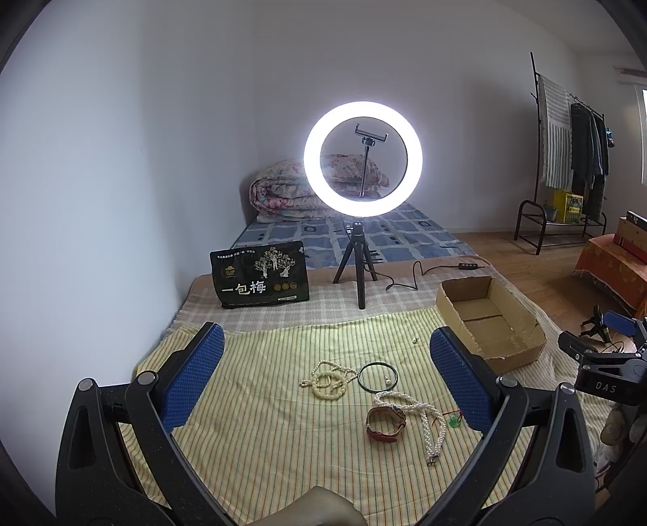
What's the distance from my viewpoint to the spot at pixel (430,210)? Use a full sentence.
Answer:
Relative to the camera, the spot at pixel (430,210) sits at a depth of 1.845 m.
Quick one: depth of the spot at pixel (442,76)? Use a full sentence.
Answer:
The spot at pixel (442,76) lies at roughly 1.385 m from the camera.
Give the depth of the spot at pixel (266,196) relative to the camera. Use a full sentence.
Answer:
The camera sees the spot at pixel (266,196) at a depth of 1.245 m.
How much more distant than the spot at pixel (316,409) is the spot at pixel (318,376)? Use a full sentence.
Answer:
From the camera, the spot at pixel (318,376) is more distant than the spot at pixel (316,409) by 0.063 m.
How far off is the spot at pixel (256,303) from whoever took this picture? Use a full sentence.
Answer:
The photo places the spot at pixel (256,303) at a depth of 0.599 m.
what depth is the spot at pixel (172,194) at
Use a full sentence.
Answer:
The spot at pixel (172,194) lies at roughly 0.588 m from the camera.
